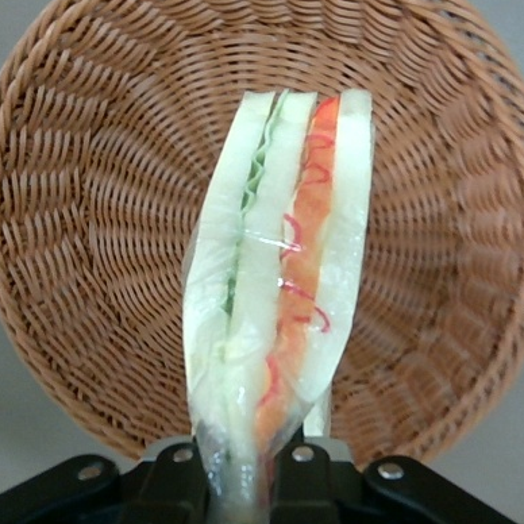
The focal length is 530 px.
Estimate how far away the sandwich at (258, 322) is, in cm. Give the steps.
Physical size ≈ 4.5 cm
Opposite edges: (182, 312), (348, 334)
Size in pixels = √((348 - 182)² + (334 - 312)²) = 167 px
Distance = focal length × physical size / size in pixels = 530 × 4.5 / 167 = 14.3 cm
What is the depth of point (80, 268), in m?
0.313
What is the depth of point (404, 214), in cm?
28.2
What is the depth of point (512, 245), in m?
0.250
